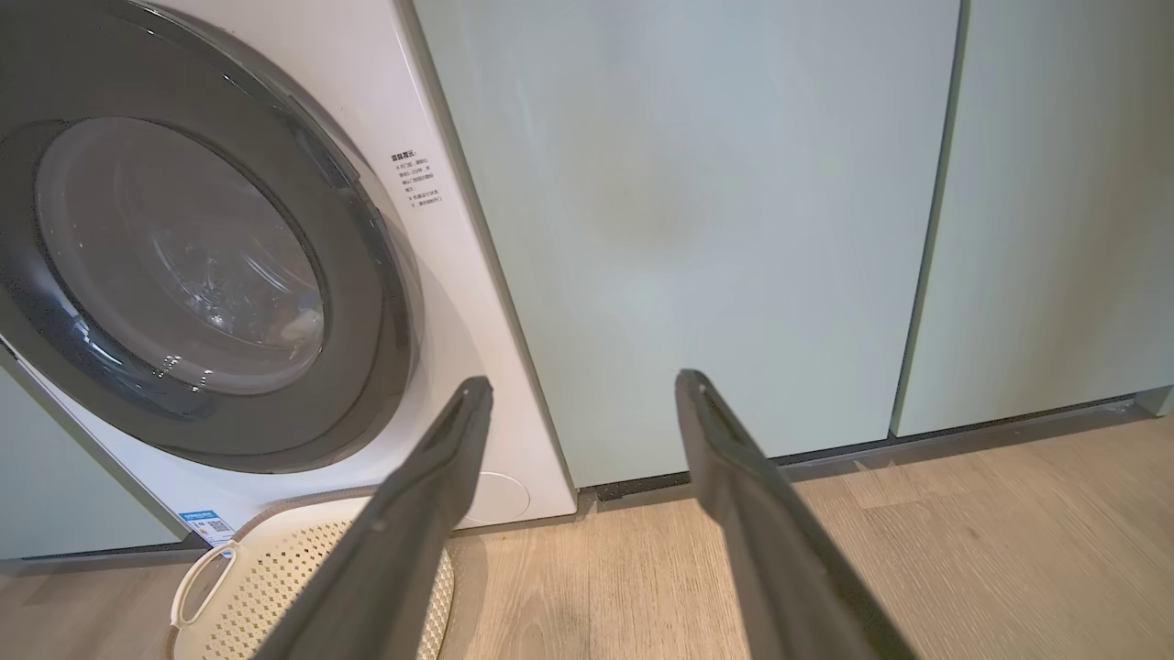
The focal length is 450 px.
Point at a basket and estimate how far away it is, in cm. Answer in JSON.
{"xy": [275, 553], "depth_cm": 60.5}
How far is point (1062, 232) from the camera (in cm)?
42.5
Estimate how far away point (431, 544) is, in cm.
7.2
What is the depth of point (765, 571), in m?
0.068
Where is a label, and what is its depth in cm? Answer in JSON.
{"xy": [414, 170], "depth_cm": 37.9}
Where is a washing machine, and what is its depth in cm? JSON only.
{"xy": [254, 308], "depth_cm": 46.8}
